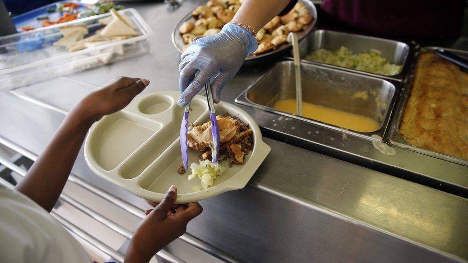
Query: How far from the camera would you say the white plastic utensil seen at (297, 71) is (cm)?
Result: The camera is 90.5 cm from the white plastic utensil seen at (297, 71).
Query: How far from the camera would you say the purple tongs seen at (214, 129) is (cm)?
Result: The camera is 66.2 cm from the purple tongs seen at (214, 129).
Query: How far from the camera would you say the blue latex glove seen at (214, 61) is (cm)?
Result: The camera is 66.8 cm from the blue latex glove seen at (214, 61).
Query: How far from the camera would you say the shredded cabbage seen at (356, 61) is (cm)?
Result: The camera is 103.3 cm from the shredded cabbage seen at (356, 61).
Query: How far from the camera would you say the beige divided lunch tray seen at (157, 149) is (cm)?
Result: The camera is 73.1 cm from the beige divided lunch tray seen at (157, 149).
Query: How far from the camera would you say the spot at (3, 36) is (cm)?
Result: The camera is 113.2 cm from the spot at (3, 36).
